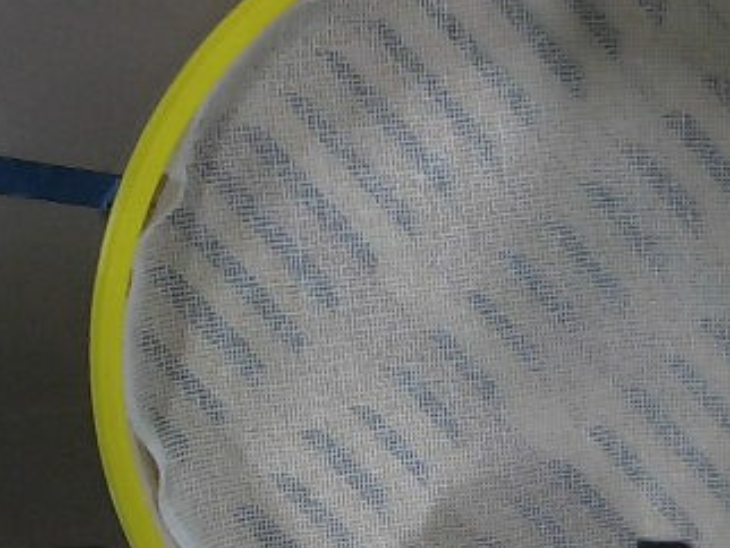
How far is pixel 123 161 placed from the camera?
28.2 cm

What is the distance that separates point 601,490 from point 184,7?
17.2 centimetres

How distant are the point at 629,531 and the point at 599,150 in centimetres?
10.3

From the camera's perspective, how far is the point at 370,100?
263mm

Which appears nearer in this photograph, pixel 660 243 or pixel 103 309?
pixel 103 309

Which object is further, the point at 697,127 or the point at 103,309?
the point at 697,127

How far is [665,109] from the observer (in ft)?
0.909

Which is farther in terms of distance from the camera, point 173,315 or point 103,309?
point 173,315

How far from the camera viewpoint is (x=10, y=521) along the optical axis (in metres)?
0.293

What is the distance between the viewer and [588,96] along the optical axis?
0.896ft

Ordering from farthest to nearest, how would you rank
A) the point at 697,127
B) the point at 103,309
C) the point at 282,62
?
the point at 697,127, the point at 282,62, the point at 103,309

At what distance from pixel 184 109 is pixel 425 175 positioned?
0.073 meters

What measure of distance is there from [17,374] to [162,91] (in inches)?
3.46

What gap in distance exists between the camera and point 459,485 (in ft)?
0.933

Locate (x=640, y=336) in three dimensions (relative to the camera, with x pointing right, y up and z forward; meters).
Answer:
(0.073, -0.016, 0.288)

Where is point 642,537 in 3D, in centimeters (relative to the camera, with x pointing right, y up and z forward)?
(7.5, -7.1, 29.5)

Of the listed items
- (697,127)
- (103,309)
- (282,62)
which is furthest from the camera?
(697,127)

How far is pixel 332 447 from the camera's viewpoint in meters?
0.277

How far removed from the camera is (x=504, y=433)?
28.5 cm

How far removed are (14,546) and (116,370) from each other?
93 mm

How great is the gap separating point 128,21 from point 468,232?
4.20 inches

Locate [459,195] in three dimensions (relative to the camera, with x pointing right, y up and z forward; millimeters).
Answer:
(24, 20, 272)

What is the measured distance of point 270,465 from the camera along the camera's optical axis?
273 mm
